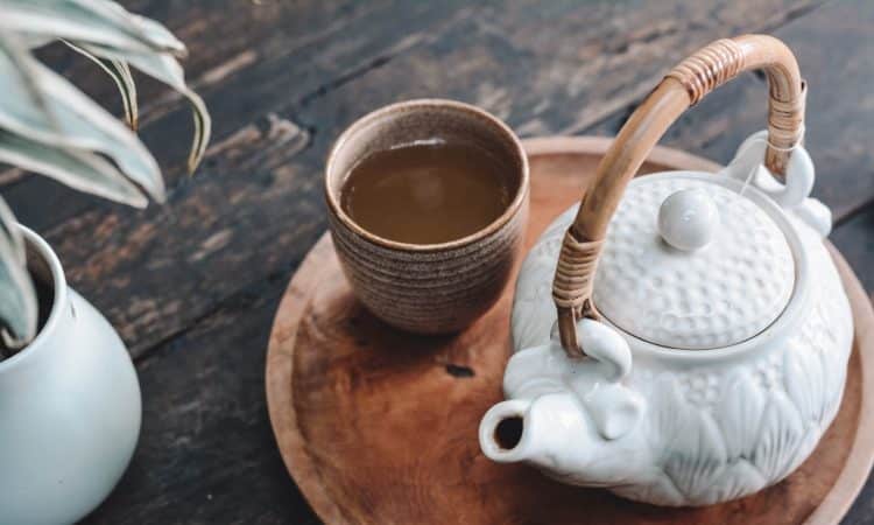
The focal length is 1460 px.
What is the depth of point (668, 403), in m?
0.54
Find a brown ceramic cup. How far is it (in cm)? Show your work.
Position in the image: (442, 265)
Edges: (425, 99), (430, 333)
Span in pixels = √((430 − 425)² + (333 − 99)²) = 234 px
Physical span ≈ 9.9 cm
Depth = focal length × physical span / span in pixels = 1460 × 9.9 / 234 = 61.8 cm
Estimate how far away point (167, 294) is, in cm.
71.7
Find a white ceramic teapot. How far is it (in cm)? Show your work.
Position in the image: (682, 312)
Edges: (612, 490), (783, 46)
Span in pixels = √((783 − 612)² + (490 − 46)²) = 476 px
Physical span ≈ 17.7 cm
Depth = focal length × physical span / span in pixels = 1460 × 17.7 / 476 = 54.3 cm
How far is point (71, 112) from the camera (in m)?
0.45
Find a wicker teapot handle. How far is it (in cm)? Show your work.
Position in the image: (648, 135)
Edges: (552, 296), (776, 40)
Span in pixels = √((776 − 552)² + (296 − 40)²) = 340 px
Physical span ≈ 12.0 cm
Depth = focal length × physical span / span in pixels = 1460 × 12.0 / 340 = 51.5 cm
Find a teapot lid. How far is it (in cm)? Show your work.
Position in the image: (692, 264)
Edges: (604, 250), (793, 280)
Span in pixels = √((793 − 604)² + (280 − 250)²) = 191 px
Physical span ≈ 7.1 cm
Depth = focal length × physical span / span in pixels = 1460 × 7.1 / 191 = 54.3 cm
